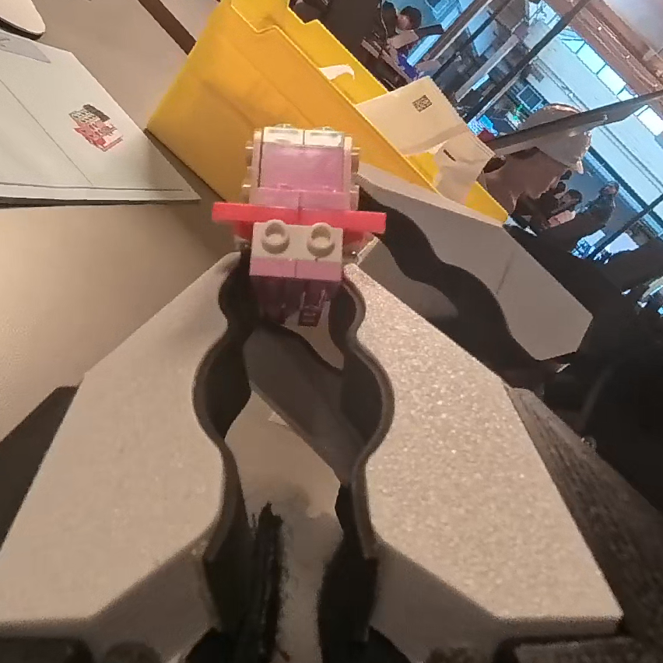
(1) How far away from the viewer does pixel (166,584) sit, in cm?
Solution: Approximately 6.6 cm.
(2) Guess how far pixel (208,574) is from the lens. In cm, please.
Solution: Somewhere near 6.9 cm.
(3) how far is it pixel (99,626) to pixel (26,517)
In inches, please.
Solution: Around 0.7 in, point to point.
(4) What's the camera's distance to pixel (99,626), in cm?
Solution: I'd estimate 6.2 cm.
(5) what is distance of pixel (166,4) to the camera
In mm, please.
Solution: I'd estimate 639 mm.
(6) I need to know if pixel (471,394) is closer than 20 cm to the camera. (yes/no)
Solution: yes
